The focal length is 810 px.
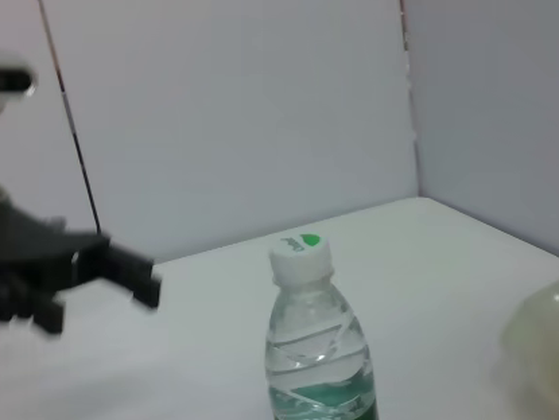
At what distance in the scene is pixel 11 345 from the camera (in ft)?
2.614

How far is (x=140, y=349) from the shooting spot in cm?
74.7

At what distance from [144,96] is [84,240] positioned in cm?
41.0

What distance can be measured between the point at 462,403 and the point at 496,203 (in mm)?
353

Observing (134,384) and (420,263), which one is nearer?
(134,384)

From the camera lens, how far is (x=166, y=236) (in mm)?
957

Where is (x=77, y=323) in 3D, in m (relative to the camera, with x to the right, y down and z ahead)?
(-0.202, 0.114, 0.823)

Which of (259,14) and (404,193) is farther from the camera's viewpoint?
(404,193)

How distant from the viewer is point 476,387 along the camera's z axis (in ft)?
1.949

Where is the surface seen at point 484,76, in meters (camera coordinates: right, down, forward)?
(0.212, -0.139, 0.846)

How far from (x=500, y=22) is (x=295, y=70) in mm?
248

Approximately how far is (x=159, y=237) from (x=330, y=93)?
0.263 m

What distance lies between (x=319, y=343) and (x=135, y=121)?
54.3 centimetres

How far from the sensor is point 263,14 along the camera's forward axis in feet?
3.027

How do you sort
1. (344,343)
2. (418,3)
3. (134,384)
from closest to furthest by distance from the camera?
(344,343), (134,384), (418,3)

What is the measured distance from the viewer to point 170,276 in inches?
35.68

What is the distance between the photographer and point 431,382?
61.0cm

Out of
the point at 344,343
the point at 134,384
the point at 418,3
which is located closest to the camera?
the point at 344,343

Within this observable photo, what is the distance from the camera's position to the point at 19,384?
71.9 cm

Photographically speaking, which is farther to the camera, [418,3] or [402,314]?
[418,3]

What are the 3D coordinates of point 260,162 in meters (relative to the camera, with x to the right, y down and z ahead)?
(-0.022, -0.057, 0.966)

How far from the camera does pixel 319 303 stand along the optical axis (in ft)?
1.404

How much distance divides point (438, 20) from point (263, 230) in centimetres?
31.6
